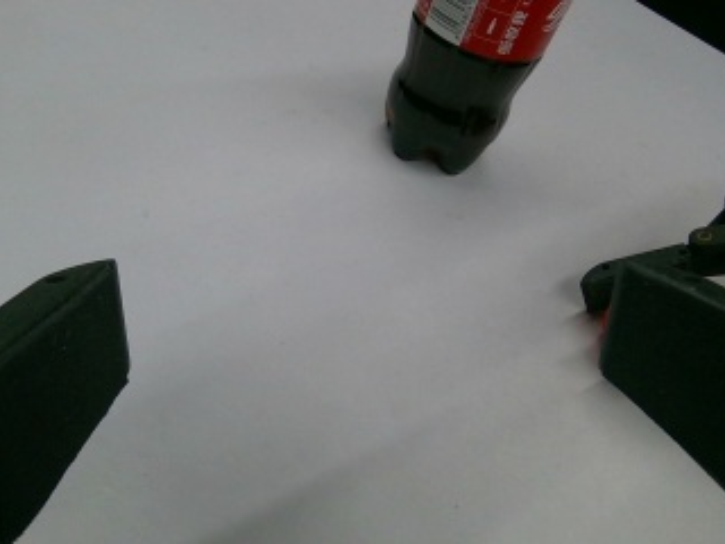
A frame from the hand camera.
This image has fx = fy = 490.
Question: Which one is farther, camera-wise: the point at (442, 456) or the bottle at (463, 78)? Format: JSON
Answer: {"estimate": "bottle at (463, 78)"}

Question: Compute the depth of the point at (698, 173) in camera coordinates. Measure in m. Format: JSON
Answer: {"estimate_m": 0.327}

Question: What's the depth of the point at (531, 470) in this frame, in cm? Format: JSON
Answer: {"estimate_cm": 16.6}

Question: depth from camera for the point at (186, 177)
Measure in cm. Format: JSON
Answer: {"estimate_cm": 20.7}

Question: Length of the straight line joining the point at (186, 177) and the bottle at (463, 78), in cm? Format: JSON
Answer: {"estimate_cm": 12.6}

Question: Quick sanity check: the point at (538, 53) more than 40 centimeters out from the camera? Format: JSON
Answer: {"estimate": false}

